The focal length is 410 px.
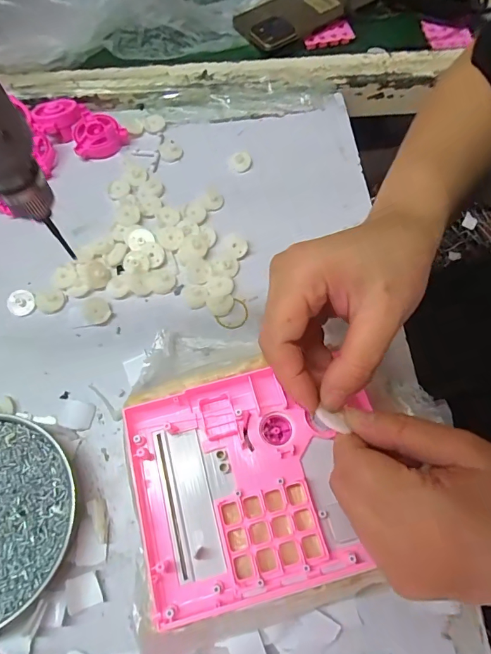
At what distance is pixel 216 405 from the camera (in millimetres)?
284

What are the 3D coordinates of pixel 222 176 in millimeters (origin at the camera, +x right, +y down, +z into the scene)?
(-24, -151, 416)

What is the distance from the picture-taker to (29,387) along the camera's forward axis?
0.33m

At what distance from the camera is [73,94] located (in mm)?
448

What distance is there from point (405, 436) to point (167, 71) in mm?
459

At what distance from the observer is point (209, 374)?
0.29 m

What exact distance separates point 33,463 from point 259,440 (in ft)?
0.53

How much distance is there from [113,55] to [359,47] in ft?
0.93

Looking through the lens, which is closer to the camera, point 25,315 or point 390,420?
point 390,420

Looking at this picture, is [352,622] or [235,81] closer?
[352,622]

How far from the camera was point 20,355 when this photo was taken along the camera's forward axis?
33.8 centimetres

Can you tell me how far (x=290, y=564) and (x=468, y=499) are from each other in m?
0.12

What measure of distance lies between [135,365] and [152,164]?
217 millimetres

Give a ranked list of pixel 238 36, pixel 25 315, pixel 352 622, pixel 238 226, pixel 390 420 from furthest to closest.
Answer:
pixel 238 36 → pixel 238 226 → pixel 25 315 → pixel 352 622 → pixel 390 420

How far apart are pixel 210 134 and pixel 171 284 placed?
192 millimetres

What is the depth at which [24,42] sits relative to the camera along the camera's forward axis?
41.0cm

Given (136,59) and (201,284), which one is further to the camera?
(136,59)

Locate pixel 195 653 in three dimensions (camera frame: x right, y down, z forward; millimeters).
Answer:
(-30, 196, 235)

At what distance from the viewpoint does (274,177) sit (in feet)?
1.38

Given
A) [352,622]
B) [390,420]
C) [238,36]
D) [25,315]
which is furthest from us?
[238,36]

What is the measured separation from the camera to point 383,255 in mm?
210

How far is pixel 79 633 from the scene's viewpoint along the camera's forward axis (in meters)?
0.25

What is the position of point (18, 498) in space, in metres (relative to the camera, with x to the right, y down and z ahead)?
(-0.159, 0.120, 0.277)
